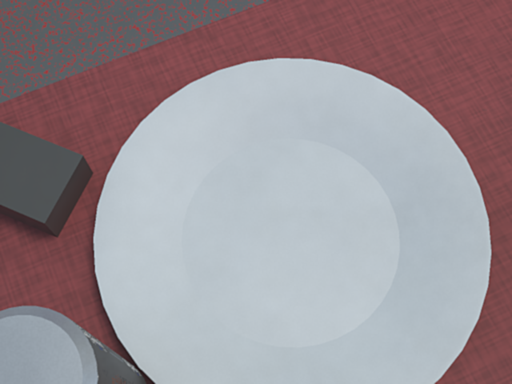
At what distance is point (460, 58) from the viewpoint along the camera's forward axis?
43.1 centimetres

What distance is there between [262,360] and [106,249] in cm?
10.1

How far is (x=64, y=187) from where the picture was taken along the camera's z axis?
37.3 centimetres

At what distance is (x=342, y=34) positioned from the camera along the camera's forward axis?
438 millimetres

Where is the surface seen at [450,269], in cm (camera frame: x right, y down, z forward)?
(10.4, 4.1, 36.8)

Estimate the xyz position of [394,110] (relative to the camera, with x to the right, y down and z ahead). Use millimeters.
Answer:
(80, -47, 400)

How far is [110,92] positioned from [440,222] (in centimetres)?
21.0

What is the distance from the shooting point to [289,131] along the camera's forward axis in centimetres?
40.7

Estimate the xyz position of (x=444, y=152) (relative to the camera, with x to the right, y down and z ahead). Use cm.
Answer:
(10.6, -2.2, 38.9)

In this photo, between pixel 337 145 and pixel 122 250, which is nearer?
pixel 122 250

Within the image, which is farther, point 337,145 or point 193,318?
point 337,145

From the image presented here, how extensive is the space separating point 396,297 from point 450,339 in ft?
0.117

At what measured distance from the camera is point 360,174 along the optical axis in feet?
1.308

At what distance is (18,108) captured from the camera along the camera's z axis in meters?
0.419

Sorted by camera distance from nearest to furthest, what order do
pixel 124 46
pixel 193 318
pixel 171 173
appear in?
pixel 193 318
pixel 171 173
pixel 124 46

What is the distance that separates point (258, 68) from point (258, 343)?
15.9cm

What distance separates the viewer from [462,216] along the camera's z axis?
1.236 feet

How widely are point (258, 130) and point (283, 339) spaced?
122 mm

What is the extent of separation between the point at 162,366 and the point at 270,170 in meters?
0.125

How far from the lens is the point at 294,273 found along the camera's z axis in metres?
0.378

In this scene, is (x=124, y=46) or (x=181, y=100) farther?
(x=124, y=46)

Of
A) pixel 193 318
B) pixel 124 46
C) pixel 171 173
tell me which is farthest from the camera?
pixel 124 46

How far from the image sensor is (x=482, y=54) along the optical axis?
43.2 centimetres
